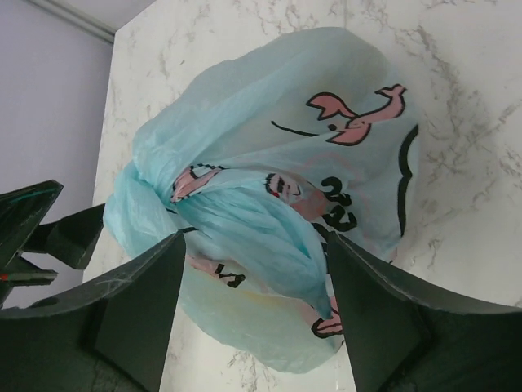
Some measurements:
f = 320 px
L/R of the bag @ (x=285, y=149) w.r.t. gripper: Right.
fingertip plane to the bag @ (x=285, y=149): 5.5 centimeters.
